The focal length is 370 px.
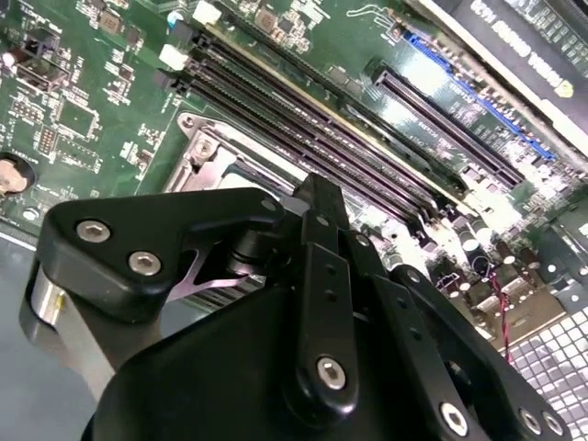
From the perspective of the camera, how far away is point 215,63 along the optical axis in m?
0.15

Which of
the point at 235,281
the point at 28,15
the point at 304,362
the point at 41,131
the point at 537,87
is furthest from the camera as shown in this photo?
the point at 41,131

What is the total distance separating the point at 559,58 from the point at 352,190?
0.11 m

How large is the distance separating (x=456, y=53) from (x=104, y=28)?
0.14m

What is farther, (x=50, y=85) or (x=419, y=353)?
(x=50, y=85)

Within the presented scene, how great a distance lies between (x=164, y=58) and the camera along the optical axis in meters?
0.14

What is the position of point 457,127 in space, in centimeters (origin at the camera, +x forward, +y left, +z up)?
(15.9, -7.2, 4.0)

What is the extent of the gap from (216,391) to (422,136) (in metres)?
0.15

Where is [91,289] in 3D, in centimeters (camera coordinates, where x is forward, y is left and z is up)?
(7.1, 3.9, -1.4)

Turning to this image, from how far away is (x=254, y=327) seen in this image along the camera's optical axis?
0.08 m

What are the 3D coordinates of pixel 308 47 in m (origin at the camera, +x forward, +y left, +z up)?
(0.151, -0.006, 0.071)

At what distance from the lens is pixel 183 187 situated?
18.7 cm

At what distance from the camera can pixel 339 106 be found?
14.4 cm

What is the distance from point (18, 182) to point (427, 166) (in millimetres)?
206

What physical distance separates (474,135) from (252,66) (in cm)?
10.4

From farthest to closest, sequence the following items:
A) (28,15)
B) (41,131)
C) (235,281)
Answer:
(41,131) > (28,15) > (235,281)

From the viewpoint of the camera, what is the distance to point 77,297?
0.237ft

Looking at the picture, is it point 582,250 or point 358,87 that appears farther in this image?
point 582,250

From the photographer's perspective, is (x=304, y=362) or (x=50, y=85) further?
(x=50, y=85)

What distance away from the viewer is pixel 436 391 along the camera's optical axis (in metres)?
0.07

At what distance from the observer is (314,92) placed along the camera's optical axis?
138mm

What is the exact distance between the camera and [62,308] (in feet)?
0.24

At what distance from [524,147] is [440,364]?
140 millimetres
